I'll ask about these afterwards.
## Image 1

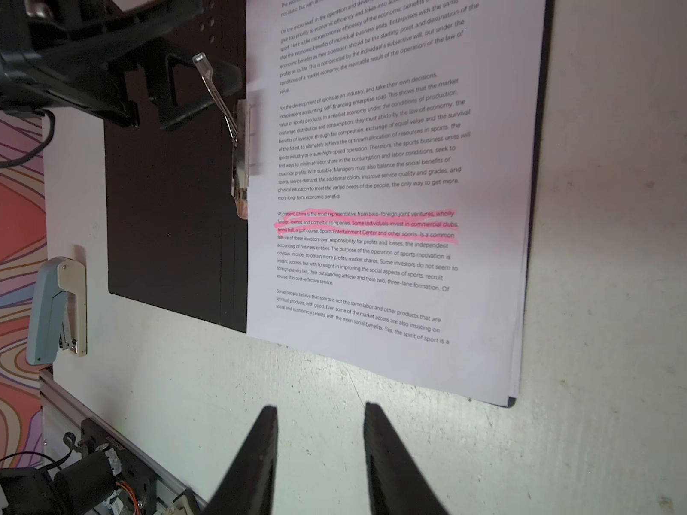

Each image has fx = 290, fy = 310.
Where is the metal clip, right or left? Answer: left
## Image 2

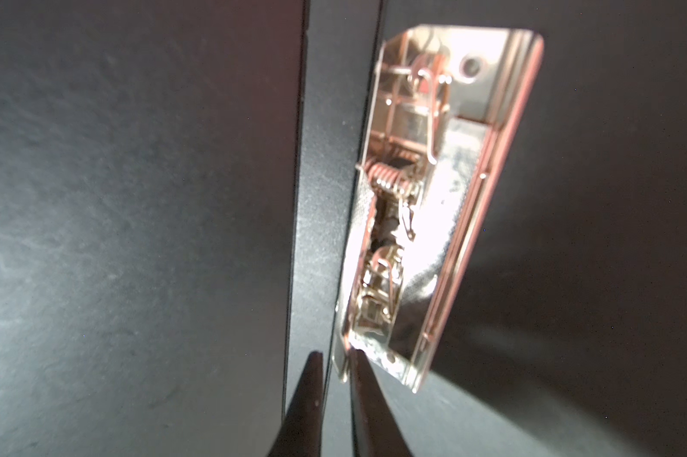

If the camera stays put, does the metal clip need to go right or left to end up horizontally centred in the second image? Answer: left
